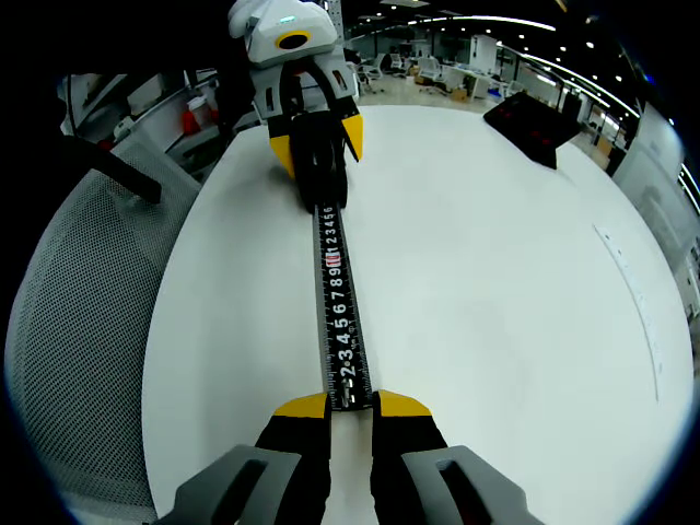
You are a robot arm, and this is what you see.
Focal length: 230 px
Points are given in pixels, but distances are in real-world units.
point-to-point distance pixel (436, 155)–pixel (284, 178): 7.9in.
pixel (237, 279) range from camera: 7.0in.
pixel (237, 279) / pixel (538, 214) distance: 12.8in.
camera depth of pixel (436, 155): 10.4in.
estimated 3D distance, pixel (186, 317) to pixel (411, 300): 7.2in.
